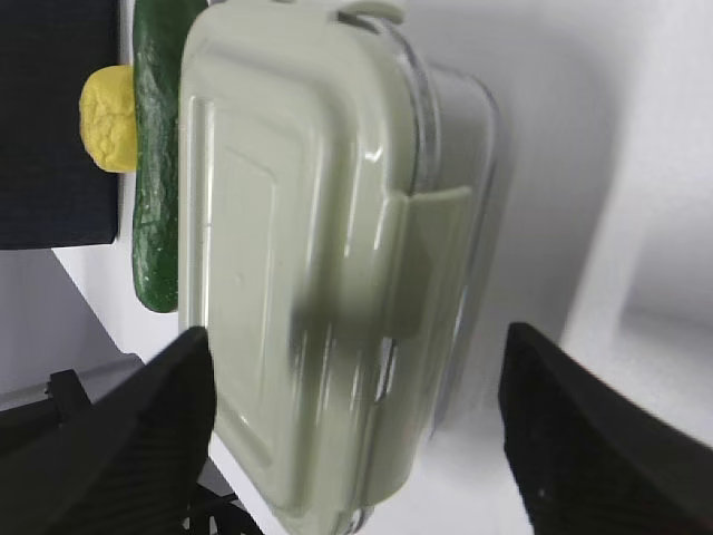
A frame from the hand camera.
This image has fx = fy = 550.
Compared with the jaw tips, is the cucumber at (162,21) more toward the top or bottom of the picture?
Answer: top
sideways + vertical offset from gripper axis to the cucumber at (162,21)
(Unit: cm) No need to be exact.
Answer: 8 cm to the left / 6 cm up
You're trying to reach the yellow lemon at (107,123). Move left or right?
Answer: left
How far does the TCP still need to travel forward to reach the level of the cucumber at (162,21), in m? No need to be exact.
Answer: around 0.16 m
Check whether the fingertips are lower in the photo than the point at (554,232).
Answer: yes
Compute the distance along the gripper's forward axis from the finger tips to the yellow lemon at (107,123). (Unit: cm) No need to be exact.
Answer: around 21 cm
